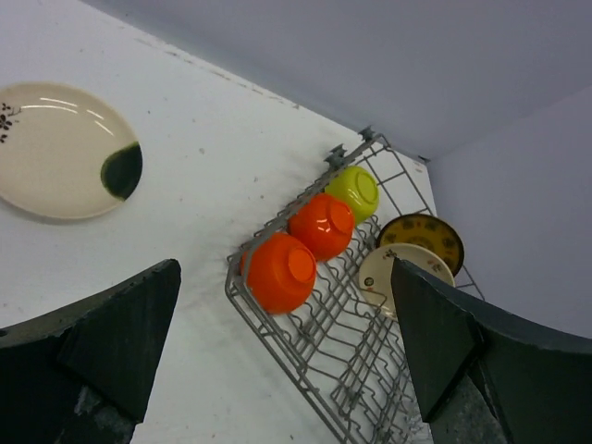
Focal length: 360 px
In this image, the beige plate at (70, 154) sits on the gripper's left.
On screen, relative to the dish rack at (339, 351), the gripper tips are higher.
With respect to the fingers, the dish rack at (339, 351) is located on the right.
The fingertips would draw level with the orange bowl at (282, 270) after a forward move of 172 millimeters.
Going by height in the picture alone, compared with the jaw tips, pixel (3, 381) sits lower.
